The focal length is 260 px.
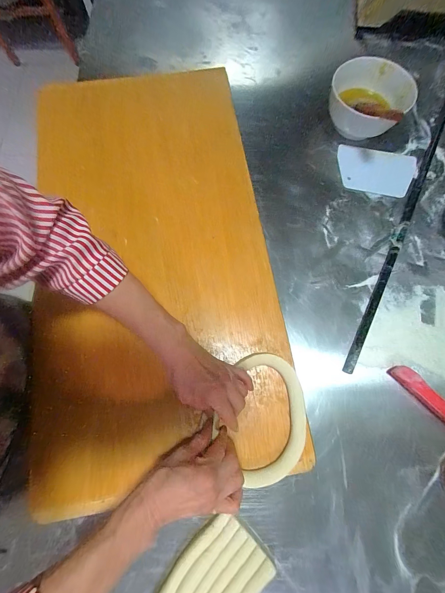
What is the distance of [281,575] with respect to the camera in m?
0.349

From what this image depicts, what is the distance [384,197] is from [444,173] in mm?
155

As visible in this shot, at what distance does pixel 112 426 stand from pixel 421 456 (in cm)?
46.2

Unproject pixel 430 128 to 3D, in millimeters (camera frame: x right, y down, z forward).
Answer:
(448, -363, 570)

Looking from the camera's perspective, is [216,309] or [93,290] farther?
[216,309]

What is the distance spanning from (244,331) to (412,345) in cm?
27.6

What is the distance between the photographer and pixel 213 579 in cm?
33.4

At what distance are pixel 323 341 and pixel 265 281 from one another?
0.452 feet

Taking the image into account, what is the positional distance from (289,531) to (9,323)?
498 mm

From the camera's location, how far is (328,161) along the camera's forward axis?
1.788 feet

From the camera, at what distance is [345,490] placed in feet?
1.240

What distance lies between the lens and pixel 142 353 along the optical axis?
420 millimetres

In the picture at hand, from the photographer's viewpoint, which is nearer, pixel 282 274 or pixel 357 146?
pixel 282 274

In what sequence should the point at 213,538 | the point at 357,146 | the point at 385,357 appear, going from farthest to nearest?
the point at 357,146 > the point at 385,357 > the point at 213,538

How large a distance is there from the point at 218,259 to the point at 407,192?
0.397 m

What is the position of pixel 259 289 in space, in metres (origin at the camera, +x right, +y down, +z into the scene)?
(0.063, -0.011, 0.447)

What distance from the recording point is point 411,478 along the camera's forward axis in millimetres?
381

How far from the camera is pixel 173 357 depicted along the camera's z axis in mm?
333

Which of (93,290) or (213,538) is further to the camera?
(213,538)

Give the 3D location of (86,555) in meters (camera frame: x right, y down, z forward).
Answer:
(-0.130, 0.247, 0.252)

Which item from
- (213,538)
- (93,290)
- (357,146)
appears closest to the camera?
(93,290)

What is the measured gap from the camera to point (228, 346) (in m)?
0.430

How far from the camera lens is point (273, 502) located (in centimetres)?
37.0
